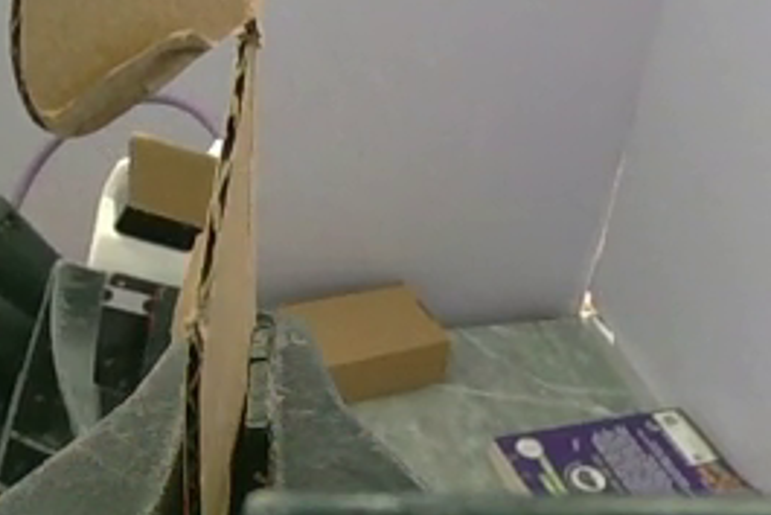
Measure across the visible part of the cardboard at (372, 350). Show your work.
Actual span: about 10.0 cm
Endpoints: (361, 293), (381, 393)
Apparent span = sqrt((381 - 361)^2 + (393 - 293)^2) = 102 px
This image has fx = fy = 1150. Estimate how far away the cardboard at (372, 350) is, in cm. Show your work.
Distance from the camera = focal length * actual span / apparent span = 1150 * 10.0 / 102 = 112.7 cm
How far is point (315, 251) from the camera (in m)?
1.115
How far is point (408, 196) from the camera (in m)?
1.107
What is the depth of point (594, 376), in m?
1.130
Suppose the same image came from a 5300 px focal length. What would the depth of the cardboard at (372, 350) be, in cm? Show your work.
Distance from the camera = focal length * actual span / apparent span = 5300 * 10.0 / 102 = 519.6 cm
